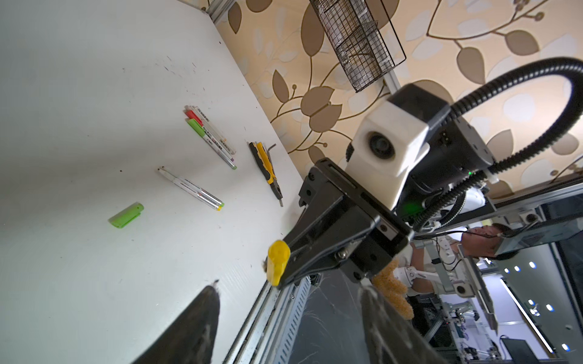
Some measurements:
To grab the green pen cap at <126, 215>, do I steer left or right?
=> left
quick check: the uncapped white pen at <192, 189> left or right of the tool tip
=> left
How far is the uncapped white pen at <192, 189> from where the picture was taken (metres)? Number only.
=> 0.376
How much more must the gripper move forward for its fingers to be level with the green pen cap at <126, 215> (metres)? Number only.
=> 0.174
